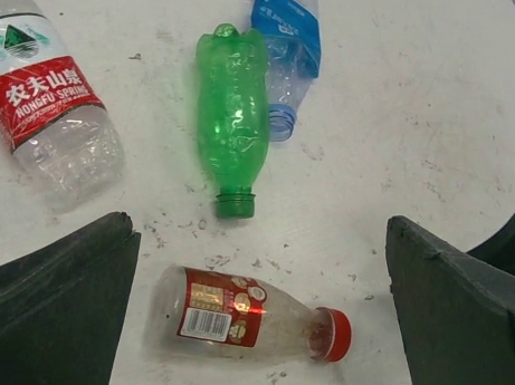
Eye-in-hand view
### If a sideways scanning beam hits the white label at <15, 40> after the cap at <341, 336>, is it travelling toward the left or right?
left

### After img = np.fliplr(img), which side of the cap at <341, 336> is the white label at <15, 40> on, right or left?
right

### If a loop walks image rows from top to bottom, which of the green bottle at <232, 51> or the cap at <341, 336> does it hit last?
the cap

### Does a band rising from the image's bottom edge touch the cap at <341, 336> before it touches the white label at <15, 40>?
yes

